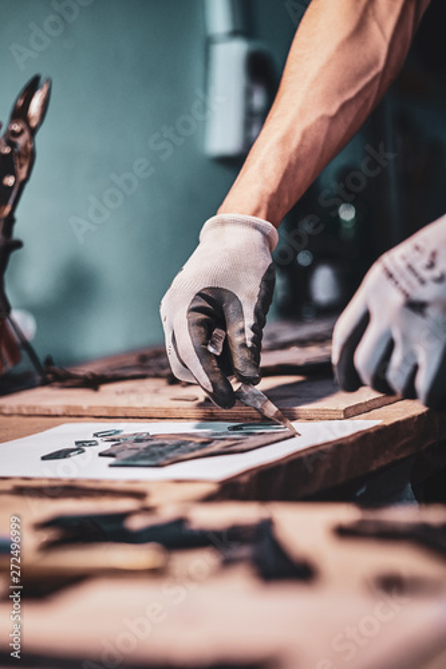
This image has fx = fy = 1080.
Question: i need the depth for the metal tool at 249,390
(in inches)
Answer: 40.2 in

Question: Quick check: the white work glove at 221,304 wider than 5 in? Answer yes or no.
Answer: No

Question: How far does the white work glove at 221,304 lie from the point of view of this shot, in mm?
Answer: 1036 mm

